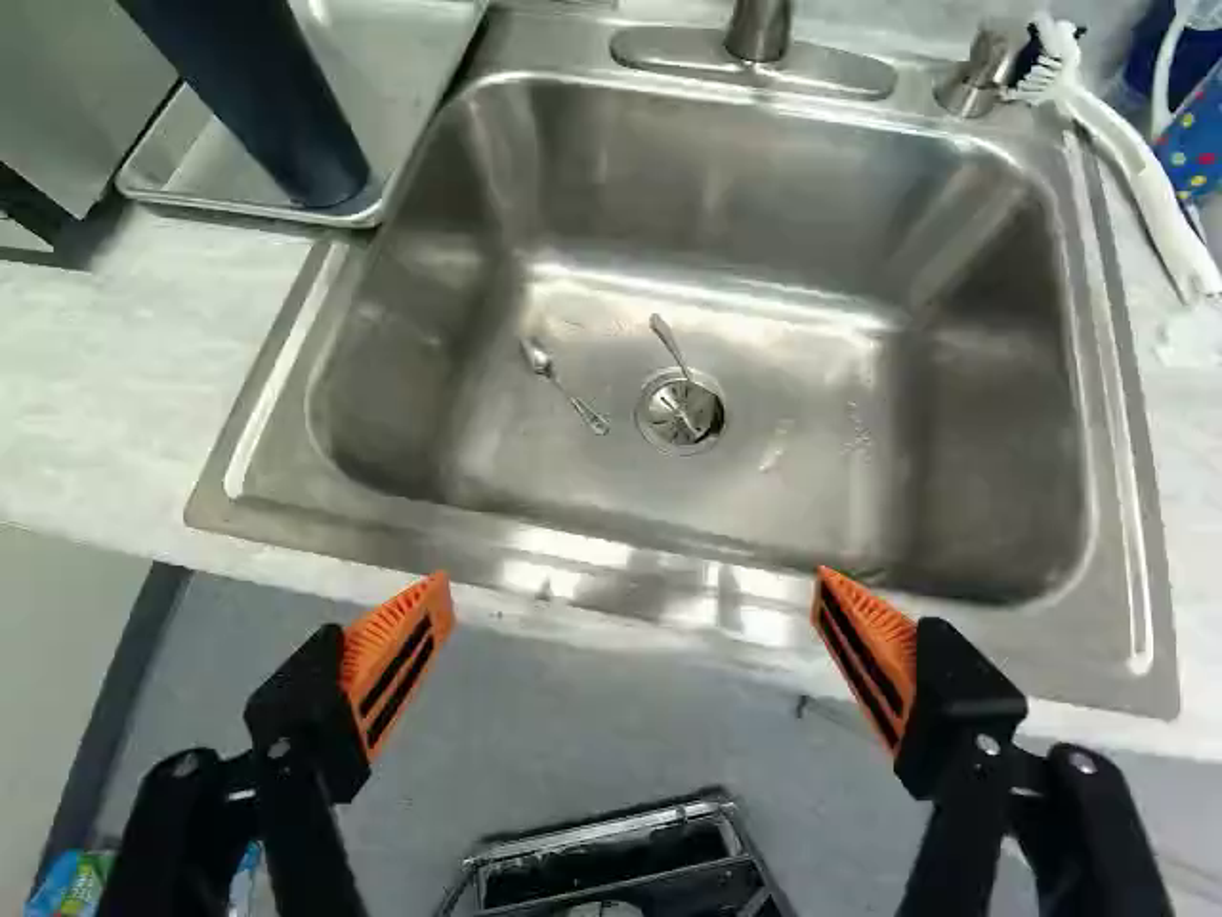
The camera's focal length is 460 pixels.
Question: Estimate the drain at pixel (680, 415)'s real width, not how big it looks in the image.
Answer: around 10.5 cm

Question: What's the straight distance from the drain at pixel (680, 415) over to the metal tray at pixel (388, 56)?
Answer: around 44.8 cm

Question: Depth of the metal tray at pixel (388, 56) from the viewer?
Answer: around 41.8 cm

